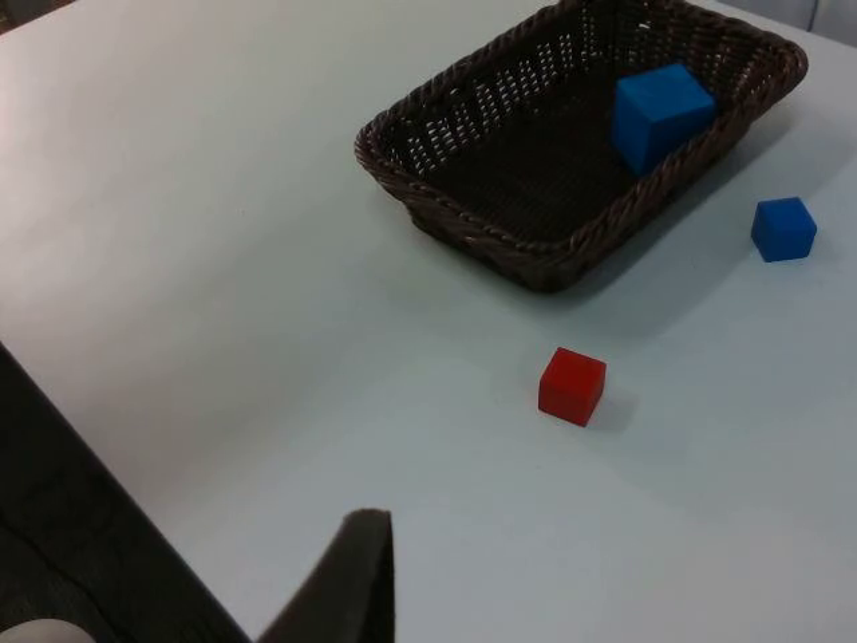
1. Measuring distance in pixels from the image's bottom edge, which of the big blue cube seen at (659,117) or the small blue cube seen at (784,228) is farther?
The big blue cube.
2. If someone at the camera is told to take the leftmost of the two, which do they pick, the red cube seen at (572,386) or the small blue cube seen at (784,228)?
The red cube.
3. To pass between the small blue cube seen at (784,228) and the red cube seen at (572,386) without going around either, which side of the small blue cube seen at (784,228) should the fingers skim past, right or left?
Left.
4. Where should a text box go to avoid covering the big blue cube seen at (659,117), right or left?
Left.
